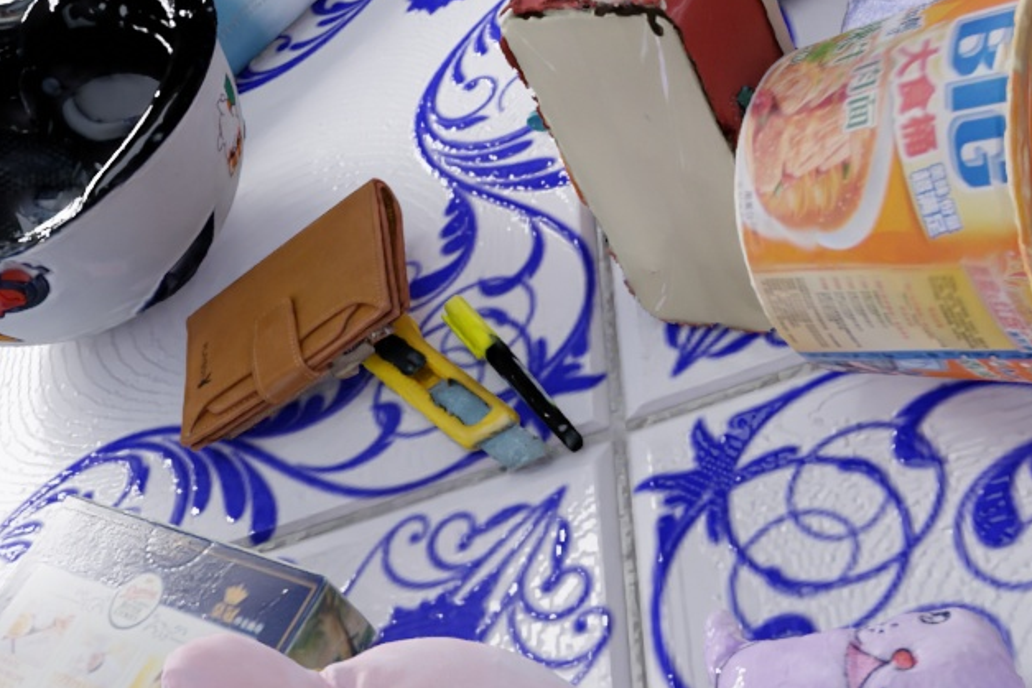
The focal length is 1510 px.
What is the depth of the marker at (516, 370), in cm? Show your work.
Edge pixels: (446, 302), (581, 448)
True size parallel to the image plane ~ 8.8 cm
Size in pixels = sqrt((581 - 446)**2 + (448 - 302)**2) = 199 px
Distance from the camera = focal length * true size / size in pixels = 1510 * 8.8 / 199 = 66.8 cm
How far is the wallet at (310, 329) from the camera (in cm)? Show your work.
Edge pixels: (182, 409), (404, 243)
True size parallel to the image plane ~ 13.5 cm
Size in pixels = sqrt((404 - 182)**2 + (409 - 243)**2) = 277 px
Distance from the camera = focal length * true size / size in pixels = 1510 * 13.5 / 277 = 73.6 cm
